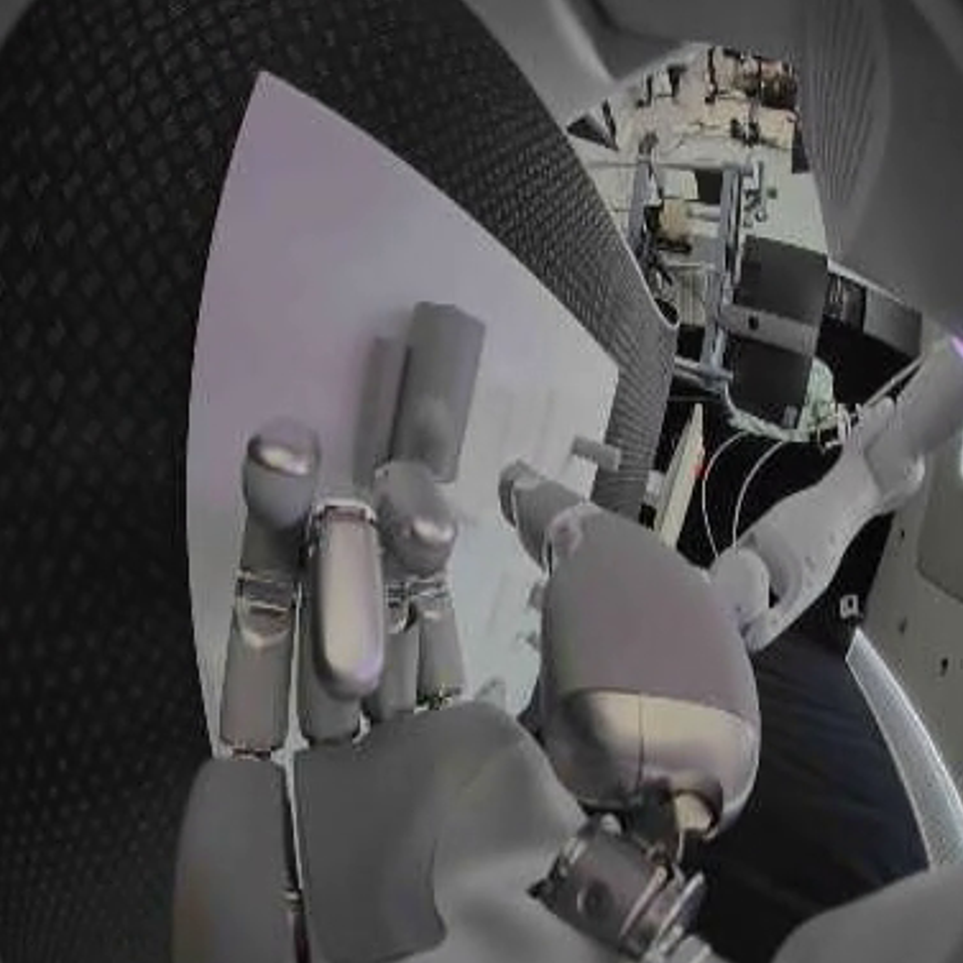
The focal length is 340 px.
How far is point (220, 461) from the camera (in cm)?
10.2
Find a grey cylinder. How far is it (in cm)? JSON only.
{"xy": [443, 346], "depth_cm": 13.4}
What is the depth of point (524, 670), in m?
0.381
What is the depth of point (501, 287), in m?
0.181
